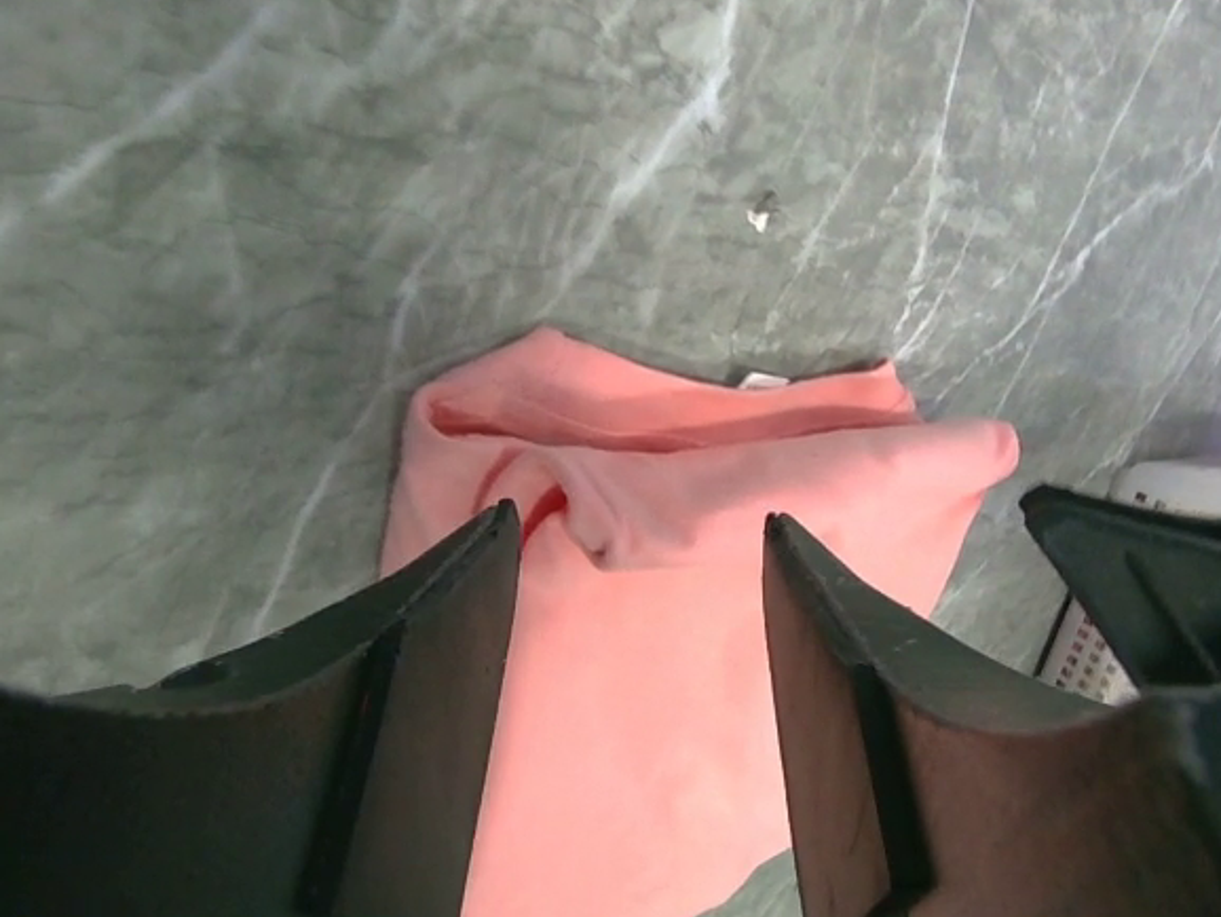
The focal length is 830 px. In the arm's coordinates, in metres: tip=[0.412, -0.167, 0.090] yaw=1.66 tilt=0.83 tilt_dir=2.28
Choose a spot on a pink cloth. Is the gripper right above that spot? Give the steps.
Pink cloth: at (636, 782)
Going straight down, the gripper lands at: (457, 411)
Gap right in the image ≈ 0.042 m
Gap up in the image ≈ -0.140 m
Image right, in the arm's axes = (cos(yaw), sin(yaw)) = (cos(1.66), sin(1.66)) = (-0.089, 0.996)
Image up, in the arm's axes = (-sin(yaw), cos(yaw)) = (-0.996, -0.089)
Move = gap right · image right + gap up · image up = 0.042 · (-0.089, 0.996) + (-0.140) · (-0.996, -0.089) = (0.136, 0.054) m
Goal = tip + move = (0.412, -0.167) + (0.136, 0.054) = (0.548, -0.113) m
Length of the move = √(0.136² + 0.054²) = 0.146 m
Lined up (within 0.02 m)? 0.146 ≥ 0.02, so no
